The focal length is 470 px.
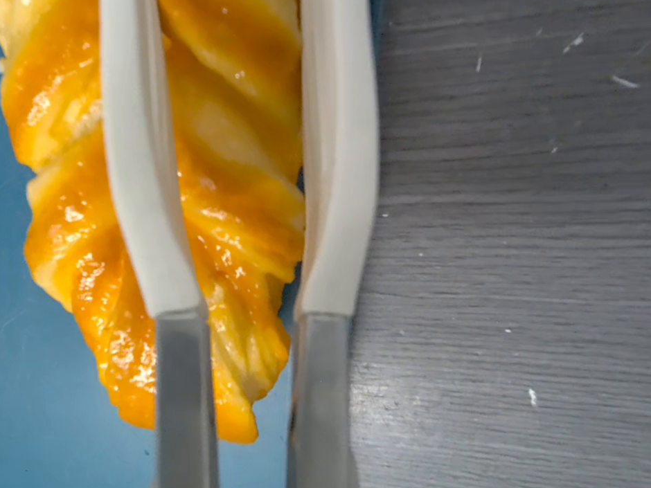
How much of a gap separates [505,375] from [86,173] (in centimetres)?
15.0

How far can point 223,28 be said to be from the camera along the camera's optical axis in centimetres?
11.0

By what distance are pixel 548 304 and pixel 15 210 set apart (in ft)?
0.679

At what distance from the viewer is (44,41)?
0.348 ft

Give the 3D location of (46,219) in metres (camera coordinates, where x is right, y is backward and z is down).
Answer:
(-0.075, -0.115, -0.006)

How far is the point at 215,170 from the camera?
11.2 centimetres

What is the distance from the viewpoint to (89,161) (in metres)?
0.110

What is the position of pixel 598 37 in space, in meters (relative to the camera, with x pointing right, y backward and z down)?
(0.077, -0.150, -0.056)

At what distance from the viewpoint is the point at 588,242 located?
6.36 inches

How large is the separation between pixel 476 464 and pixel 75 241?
15.8 centimetres

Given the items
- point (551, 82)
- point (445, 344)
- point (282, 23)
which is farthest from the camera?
point (445, 344)

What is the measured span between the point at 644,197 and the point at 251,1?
128mm

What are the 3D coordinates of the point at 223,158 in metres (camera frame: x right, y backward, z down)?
(-0.026, -0.113, -0.020)

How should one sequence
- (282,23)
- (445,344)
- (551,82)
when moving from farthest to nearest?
(445,344)
(551,82)
(282,23)

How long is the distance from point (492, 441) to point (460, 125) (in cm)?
10.6

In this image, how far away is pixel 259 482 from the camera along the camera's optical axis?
0.190 meters

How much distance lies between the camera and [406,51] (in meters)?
0.158

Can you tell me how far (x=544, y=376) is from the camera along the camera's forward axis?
0.562 ft

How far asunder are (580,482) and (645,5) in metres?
0.144

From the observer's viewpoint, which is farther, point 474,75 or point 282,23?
point 474,75

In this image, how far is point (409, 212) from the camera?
167 mm

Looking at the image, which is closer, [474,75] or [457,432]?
[474,75]
